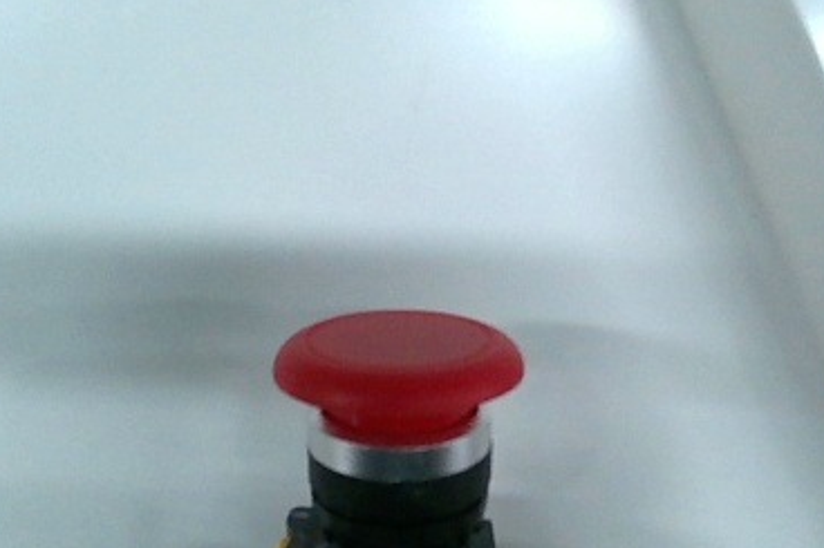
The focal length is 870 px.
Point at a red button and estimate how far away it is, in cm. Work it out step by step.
Position in the image: (397, 379)
Opposite edges: (276, 379), (520, 379)
Apparent size = 520 − 276 = 244 px
Real size ≈ 3.8 cm
Depth = focal length × real size / apparent size = 870 × 3.8 / 244 = 13.5 cm
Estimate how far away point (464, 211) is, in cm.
19.7
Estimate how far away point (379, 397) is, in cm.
12.8
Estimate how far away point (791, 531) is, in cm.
20.7
